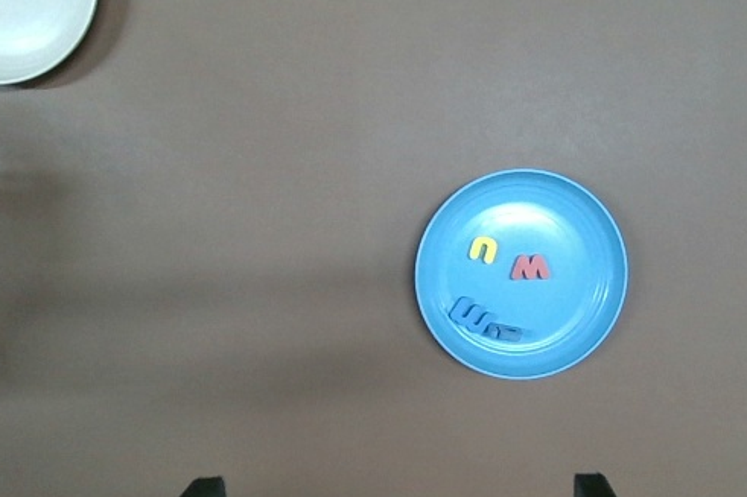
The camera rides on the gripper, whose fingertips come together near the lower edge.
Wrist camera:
fingertip advance needed to reach the blue plate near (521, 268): 40.4 cm
lateral and vertical gripper move to the blue plate: right by 9.1 cm, then up by 1.5 cm
